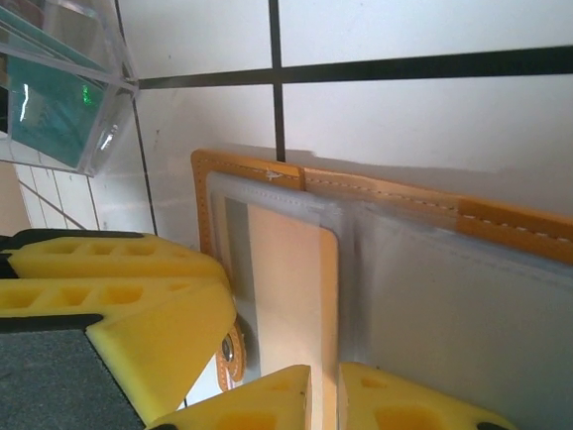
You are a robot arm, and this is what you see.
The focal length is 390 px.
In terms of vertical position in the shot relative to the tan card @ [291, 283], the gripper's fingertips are further down.
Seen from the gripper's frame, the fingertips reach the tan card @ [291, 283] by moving 9 mm left, 14 mm up and 22 mm forward.
